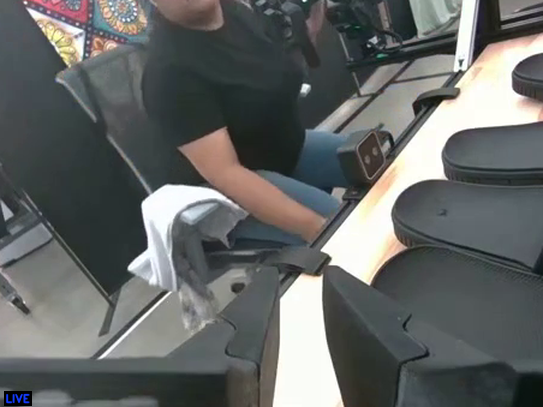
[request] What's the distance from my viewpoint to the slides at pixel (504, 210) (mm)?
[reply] 282 mm
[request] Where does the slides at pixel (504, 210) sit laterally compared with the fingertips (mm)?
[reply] 166 mm to the right
